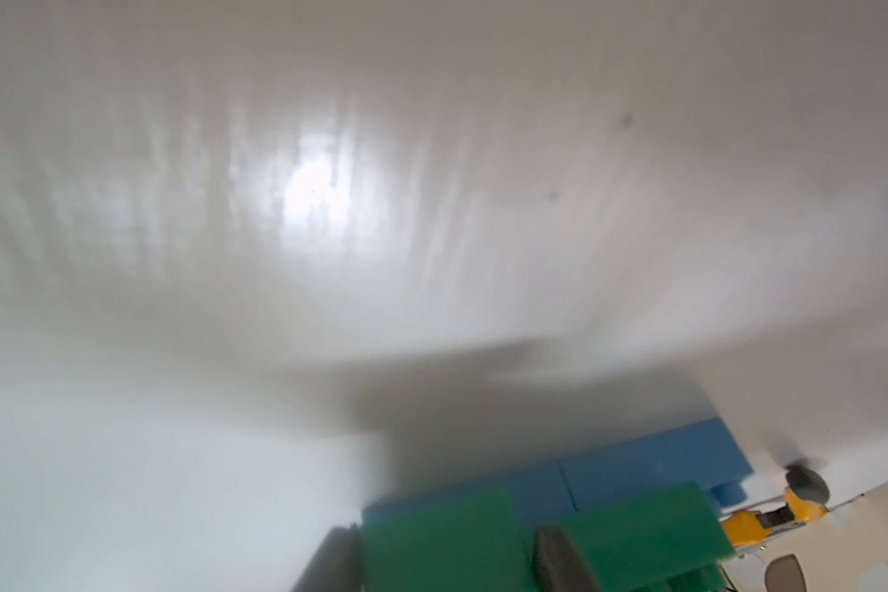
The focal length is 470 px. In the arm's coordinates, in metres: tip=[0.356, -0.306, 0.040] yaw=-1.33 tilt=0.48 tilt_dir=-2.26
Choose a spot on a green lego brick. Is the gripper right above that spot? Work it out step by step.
Green lego brick: at (666, 571)
Where the gripper would land: (449, 549)
Offset right in the image ≈ 0.048 m
Offset up in the image ≈ -0.018 m
Image right, in the arm's axes = (cos(yaw), sin(yaw)) = (cos(-1.33), sin(-1.33)) = (0.238, -0.971)
Image up, in the arm's axes = (-sin(yaw), cos(yaw)) = (0.971, 0.238)
Move = offset right · image right + offset up · image up = 0.048 · (0.238, -0.971) + (-0.018) · (0.971, 0.238) = (-0.006, -0.051) m
Goal = tip + move = (0.356, -0.306) + (-0.006, -0.051) = (0.350, -0.357) m
Length of the move = √((-0.006)² + (-0.051)²) = 0.051 m
Lined up (within 0.02 m)? 0.051 ≥ 0.02, so no
